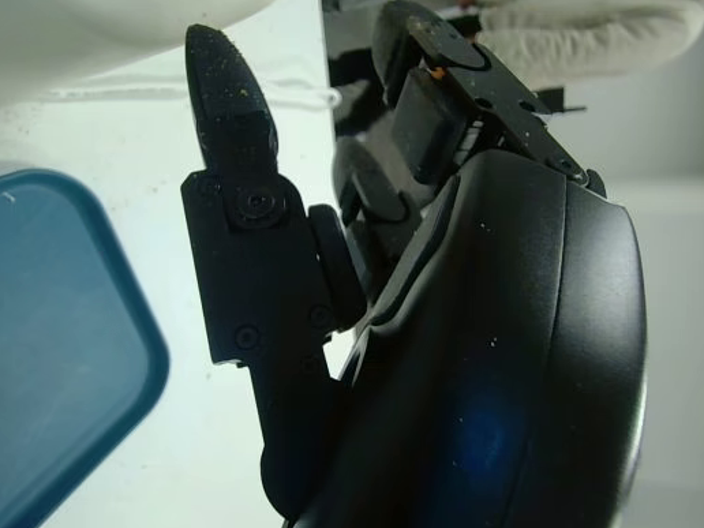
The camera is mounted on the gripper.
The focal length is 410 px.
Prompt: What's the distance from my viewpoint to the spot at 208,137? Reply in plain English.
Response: In camera coordinates, the spot at 208,137 has a depth of 8 cm.

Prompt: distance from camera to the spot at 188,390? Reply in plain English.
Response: The spot at 188,390 lies at roughly 33 cm from the camera.

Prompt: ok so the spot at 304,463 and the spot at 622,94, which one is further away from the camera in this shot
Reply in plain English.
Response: Given the spot at 304,463 and the spot at 622,94, the farther one from the lens is the spot at 622,94.

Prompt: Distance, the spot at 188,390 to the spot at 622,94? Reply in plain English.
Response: Measured point to point, the spot at 188,390 and the spot at 622,94 are 403 cm apart.

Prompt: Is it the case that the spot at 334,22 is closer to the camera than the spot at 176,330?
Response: No.

